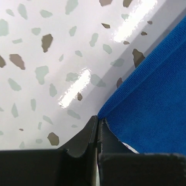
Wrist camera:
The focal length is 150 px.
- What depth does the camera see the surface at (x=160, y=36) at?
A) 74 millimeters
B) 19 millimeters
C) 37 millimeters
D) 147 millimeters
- D
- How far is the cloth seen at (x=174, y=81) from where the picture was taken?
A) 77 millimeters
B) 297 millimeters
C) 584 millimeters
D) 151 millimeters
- D
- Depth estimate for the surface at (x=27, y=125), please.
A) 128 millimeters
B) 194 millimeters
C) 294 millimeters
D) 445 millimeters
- B
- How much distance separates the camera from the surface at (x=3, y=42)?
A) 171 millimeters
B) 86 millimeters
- A
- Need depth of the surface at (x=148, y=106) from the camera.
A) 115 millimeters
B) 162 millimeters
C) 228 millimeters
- B
